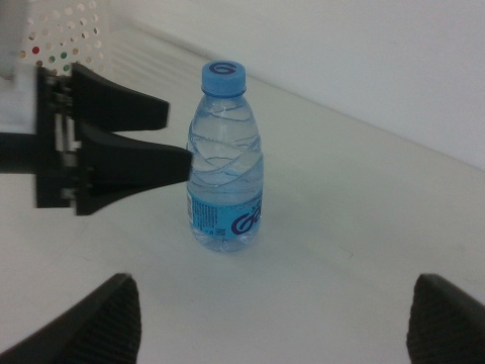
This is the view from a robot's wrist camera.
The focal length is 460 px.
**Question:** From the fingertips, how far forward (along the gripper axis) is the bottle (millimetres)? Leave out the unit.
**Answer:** 231

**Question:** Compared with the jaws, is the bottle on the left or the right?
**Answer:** left

